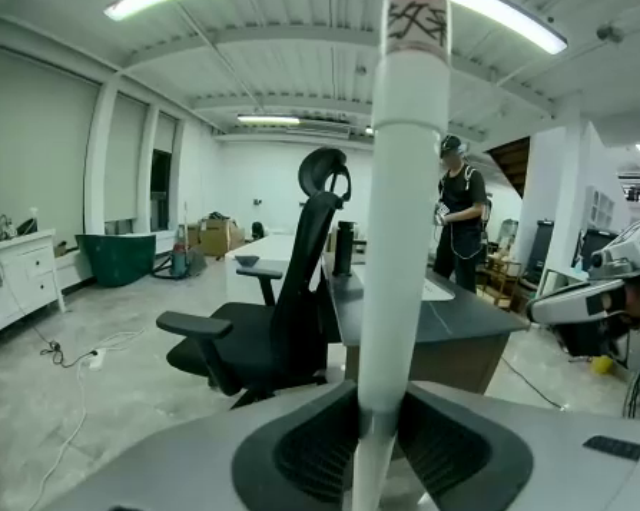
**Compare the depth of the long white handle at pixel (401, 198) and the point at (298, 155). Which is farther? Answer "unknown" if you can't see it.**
the point at (298, 155)

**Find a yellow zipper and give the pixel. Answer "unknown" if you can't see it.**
unknown

